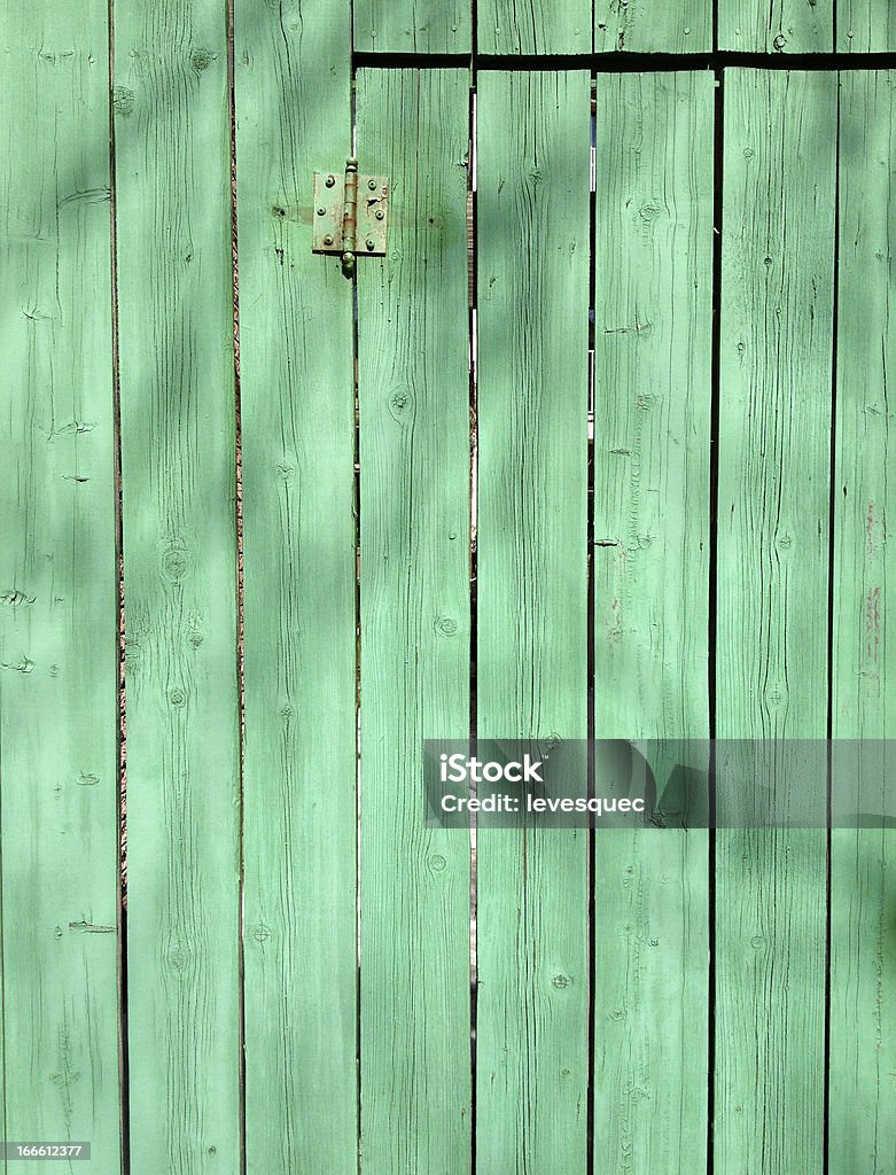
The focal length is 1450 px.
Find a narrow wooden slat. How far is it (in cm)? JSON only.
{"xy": [180, 592], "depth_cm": 177.8}
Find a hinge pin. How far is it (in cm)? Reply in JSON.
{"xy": [350, 216], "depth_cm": 174.4}
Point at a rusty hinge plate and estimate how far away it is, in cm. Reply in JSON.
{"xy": [337, 209], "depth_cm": 175.6}
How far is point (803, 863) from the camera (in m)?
1.797
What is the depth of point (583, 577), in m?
1.776
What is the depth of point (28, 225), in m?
1.760
